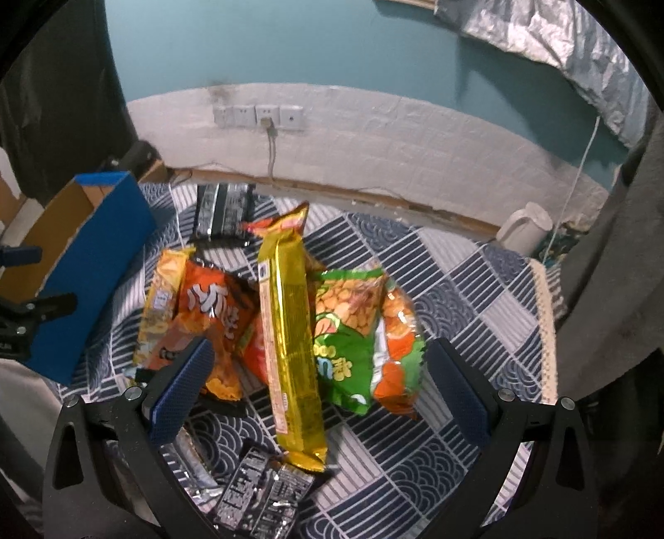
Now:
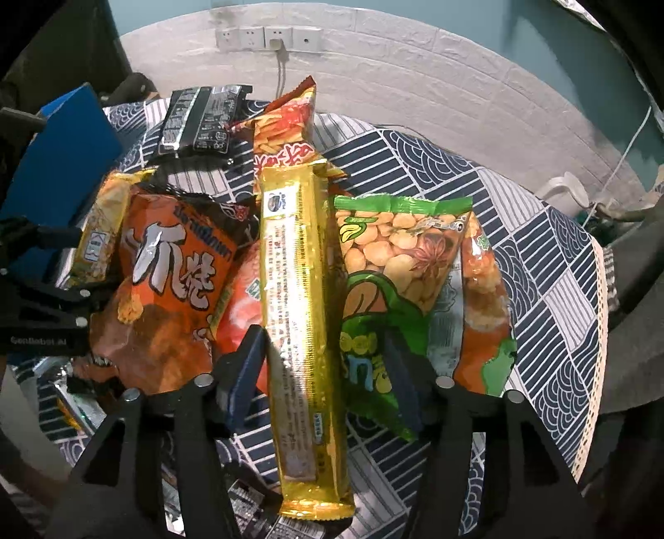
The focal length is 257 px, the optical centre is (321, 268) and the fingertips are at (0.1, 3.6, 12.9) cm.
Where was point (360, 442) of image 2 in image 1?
[343, 420]
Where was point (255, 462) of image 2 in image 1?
[272, 436]
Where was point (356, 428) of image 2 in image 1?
[339, 410]
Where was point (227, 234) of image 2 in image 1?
[248, 297]
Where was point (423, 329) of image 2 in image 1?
[367, 344]
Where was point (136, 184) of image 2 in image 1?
[187, 260]
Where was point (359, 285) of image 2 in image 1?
[321, 320]
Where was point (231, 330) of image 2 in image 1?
[255, 350]
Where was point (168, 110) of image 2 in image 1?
[197, 202]
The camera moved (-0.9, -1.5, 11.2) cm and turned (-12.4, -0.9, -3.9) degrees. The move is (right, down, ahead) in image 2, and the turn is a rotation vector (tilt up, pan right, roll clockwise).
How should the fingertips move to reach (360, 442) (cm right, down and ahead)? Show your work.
Same point in image 1: (343, 420)
Lens distortion: large, but it has little effect on this depth
With the camera's turn undone = (343, 420) rotated by (12.4, 0.9, 3.9) degrees = (337, 354)
Disparity in y = 354 - 442 = -88 px
Pixels from centre = 354 - 268 = 86 px
Depth = (focal length * move down - pixels from centre * move ahead) / disparity = (257 * (-1.5) - 86 * 11.2) / (-88) = (-385.5 - 963.2) / (-88) = -1348.7 / (-88) = 15.3 cm
Right of the camera ~ 2.9 cm
Down from the camera ~ 12.6 cm
From the fingertips = (right, down, depth) - fingertips = (2.9, 12.6, 15.3) - (0.1, 3.6, 12.9) = (2.8, 9.0, 2.4) cm
Between the fingers? no
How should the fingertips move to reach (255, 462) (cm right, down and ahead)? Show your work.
Same point in image 1: (272, 436)
Lens distortion: too large to triangulate
Depth ~ 13.1 cm
Right of the camera ~ -4.4 cm
Down from the camera ~ 13.0 cm
From the fingertips = (right, down, depth) - fingertips = (-4.4, 13.0, 13.1) - (0.1, 3.6, 12.9) = (-4.5, 9.4, 0.2) cm
Between the fingers? no
